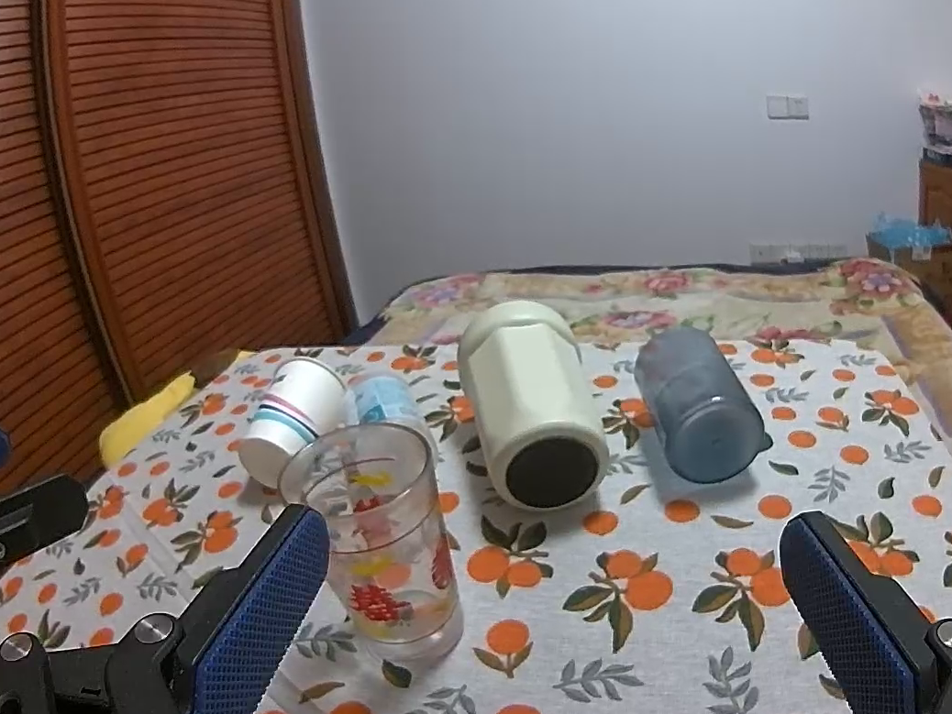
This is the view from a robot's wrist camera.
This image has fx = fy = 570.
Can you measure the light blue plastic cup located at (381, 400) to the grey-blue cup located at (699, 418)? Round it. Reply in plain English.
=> It's about 20 cm.
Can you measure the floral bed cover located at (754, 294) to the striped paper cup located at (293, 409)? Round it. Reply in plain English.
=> It's about 117 cm.
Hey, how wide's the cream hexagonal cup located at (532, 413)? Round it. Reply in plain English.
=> I'd estimate 7 cm.
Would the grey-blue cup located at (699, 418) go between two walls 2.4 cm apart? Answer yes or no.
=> no
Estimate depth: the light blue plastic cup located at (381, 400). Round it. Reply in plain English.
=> It's roughly 36 cm from the lens.
